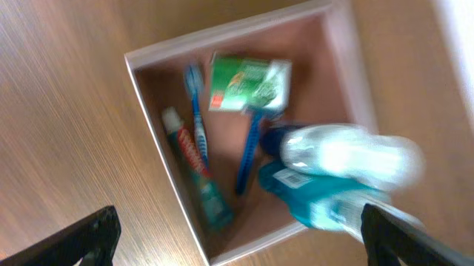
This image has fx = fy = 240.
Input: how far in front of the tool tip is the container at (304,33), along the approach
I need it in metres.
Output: About 0.228 m.
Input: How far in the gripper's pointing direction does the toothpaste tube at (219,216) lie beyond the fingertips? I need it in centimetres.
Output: About 14.1 cm.
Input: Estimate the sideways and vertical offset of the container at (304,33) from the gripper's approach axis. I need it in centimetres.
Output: Right by 7.8 cm, then up by 6.0 cm.
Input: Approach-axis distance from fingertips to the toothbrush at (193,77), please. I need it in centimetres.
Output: About 18.9 cm.
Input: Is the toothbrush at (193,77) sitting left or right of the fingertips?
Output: Left.
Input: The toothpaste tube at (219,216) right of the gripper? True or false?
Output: False.
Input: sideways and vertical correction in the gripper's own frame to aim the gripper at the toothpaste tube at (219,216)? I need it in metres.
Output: Left by 0.019 m, then down by 0.134 m.
